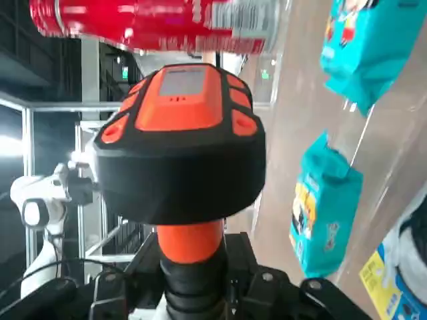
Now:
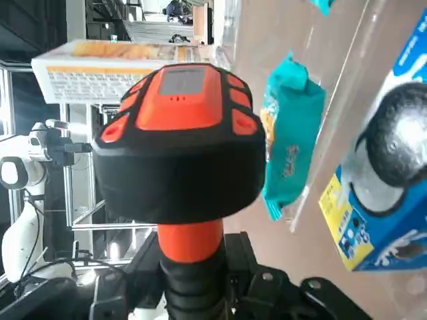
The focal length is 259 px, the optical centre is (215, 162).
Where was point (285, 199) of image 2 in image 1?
[326, 271]
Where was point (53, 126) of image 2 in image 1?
[74, 167]
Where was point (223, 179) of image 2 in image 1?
on the gripper
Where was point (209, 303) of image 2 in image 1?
on the gripper
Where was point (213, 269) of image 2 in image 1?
on the gripper
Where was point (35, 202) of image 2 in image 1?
[54, 240]
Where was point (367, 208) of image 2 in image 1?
[418, 298]
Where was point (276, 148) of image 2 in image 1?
[318, 227]
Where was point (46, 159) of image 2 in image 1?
[66, 199]
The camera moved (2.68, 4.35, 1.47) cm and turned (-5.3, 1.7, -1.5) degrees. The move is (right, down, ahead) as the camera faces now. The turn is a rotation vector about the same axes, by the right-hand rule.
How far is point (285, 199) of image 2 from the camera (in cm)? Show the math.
In image 1: (326, 271)
Lens distortion: small
With the camera's turn undone = (326, 271) rotated by (5.3, -1.7, 1.5) degrees = (311, 245)
Parallax in y = 245 - 199 = 46 px
Pixels from centre = 245 - 162 = 83 px
Depth = (focal length * move down - pixels from centre * move ahead) / parallax = (259 * 4.35 - 83 * 1.47) / 46 = (1126.65 - 122.01) / 46 = 1004.64 / 46 = 21.8 cm
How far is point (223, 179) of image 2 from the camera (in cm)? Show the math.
In image 1: it moves with the camera, so can't triangulate
Depth ~ 7.5 cm
